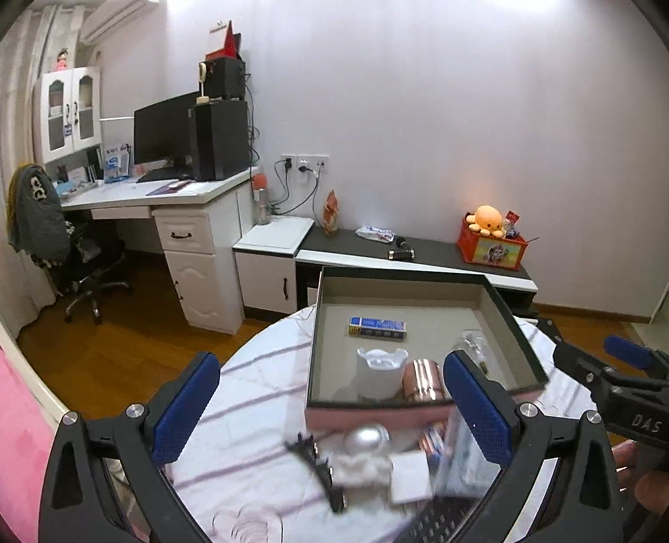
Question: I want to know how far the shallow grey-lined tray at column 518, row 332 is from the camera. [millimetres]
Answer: 305 millimetres

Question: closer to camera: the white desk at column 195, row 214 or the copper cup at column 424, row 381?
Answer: the copper cup

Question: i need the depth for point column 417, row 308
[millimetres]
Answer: 424 millimetres

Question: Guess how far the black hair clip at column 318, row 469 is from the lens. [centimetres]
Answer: 20.6 centimetres

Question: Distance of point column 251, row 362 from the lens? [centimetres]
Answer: 32.0 centimetres

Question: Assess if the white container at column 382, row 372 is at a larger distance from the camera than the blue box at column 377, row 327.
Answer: no

